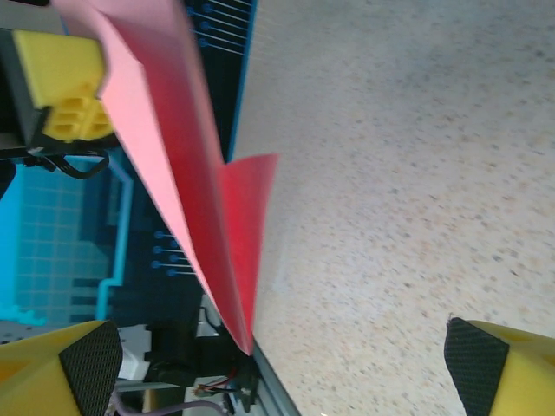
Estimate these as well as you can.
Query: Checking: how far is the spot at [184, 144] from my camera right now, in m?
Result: 0.131 m.
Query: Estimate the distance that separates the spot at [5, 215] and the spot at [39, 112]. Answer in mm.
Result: 692 mm.
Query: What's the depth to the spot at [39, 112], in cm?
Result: 15.9 cm.
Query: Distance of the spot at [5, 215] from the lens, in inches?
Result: 27.0 in.
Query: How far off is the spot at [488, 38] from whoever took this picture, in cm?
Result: 21.0 cm.
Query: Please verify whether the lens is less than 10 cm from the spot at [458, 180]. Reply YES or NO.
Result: NO.
